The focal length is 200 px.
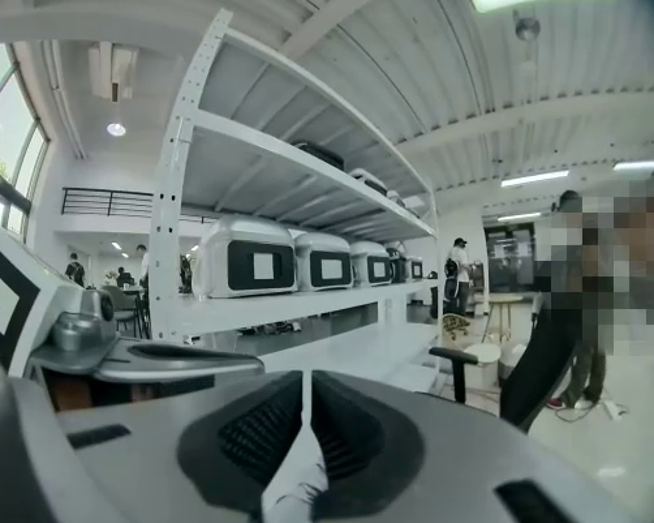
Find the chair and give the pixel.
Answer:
(536,359)

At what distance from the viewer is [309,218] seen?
3.818ft

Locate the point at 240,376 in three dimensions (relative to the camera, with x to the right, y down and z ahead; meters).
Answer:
(-0.052, 0.070, 0.102)

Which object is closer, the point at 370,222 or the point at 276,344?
the point at 370,222

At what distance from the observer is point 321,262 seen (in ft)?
2.568

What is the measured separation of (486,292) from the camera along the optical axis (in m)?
4.058

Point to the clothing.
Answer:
(292, 489)

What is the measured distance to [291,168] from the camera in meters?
0.614

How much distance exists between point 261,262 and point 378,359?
820 millimetres

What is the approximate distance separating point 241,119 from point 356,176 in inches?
26.02

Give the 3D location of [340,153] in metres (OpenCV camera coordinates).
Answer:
(0.094, -0.686, 1.170)

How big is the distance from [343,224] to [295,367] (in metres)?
0.910

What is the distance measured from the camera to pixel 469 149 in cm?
247.2

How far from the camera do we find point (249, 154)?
499 mm

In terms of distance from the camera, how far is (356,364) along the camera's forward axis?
0.916 metres

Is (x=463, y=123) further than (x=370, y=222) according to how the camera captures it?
Yes

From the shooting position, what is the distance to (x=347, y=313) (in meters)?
4.736

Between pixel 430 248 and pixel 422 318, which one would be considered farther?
pixel 430 248

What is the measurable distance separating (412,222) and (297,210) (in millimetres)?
716
